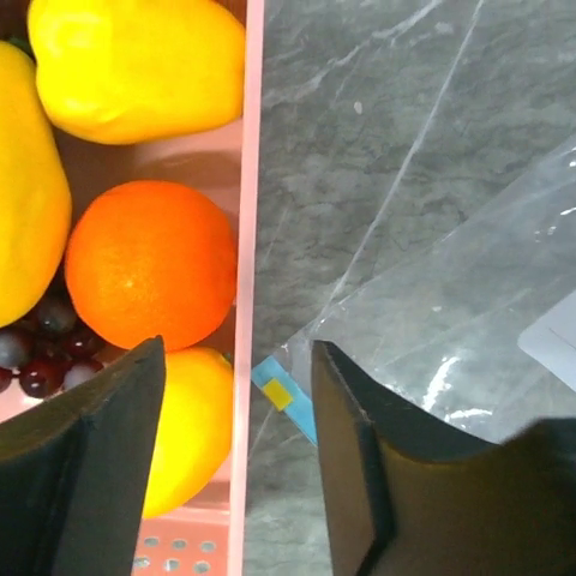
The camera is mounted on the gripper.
Compared with the bag near (521, 264), which side is the fruit near (151, 264) on in the image, left or right?
Left.
Hey, if I nudge the gripper 4 cm forward, are the fingertips going to end up past the fruit near (151, 264)?
No.
